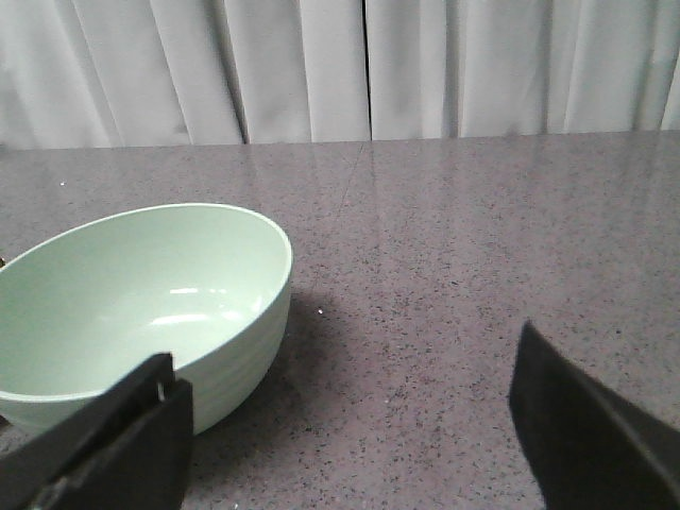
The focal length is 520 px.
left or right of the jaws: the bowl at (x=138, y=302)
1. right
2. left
2. left
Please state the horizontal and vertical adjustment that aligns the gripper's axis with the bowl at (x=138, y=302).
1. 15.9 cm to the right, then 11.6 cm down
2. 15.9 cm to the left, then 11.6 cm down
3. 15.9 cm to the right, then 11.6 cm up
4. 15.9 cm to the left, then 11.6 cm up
2. 15.9 cm to the left, then 11.6 cm down
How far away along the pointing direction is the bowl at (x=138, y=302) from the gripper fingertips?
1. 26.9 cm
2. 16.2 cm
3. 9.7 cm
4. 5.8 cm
1. 26.9 cm
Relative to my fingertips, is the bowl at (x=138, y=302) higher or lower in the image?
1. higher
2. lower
1. higher
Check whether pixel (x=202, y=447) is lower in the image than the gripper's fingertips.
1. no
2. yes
2. yes
